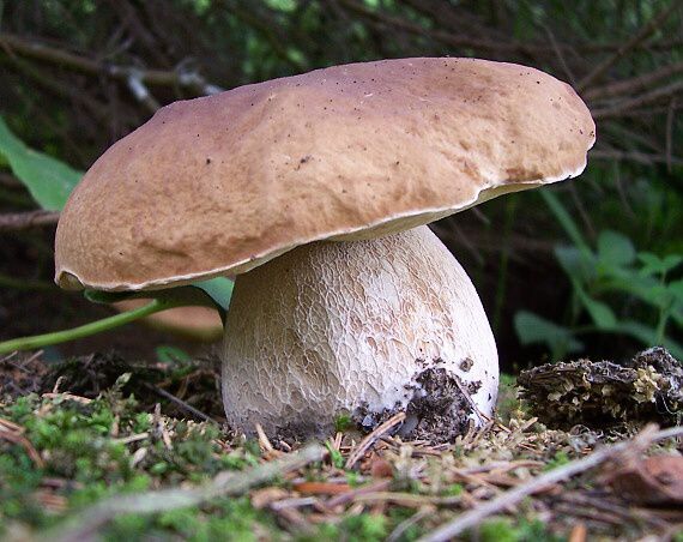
**Question:** Along its longest axis, how long is the mushroom @ (328, 226)? Round it. Say it as you would aloud.
**Answer:** thirteen centimetres

**Question:** In the actual world, the green leaf @ (545, 333) is how far from the mushroom @ (328, 226)? Round it. Say it as you would aloud.
**Answer:** twenty-five centimetres

**Question:** which one is more distant the green leaf @ (545, 333) or the mushroom @ (328, 226)
**Answer:** the green leaf

